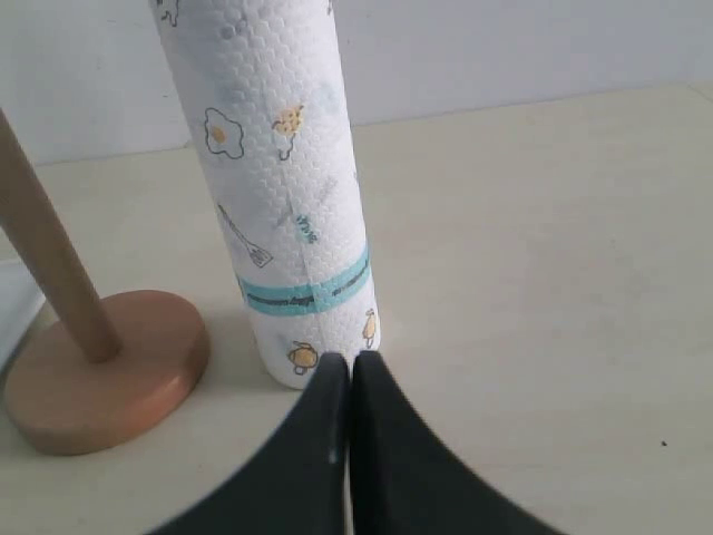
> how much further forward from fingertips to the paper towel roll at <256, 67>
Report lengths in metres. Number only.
0.147
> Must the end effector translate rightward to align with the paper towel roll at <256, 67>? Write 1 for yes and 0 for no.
0
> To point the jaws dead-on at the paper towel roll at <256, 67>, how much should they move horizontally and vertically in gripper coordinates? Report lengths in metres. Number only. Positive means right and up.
(-0.040, 0.060)
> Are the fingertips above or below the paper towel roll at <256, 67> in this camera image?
below
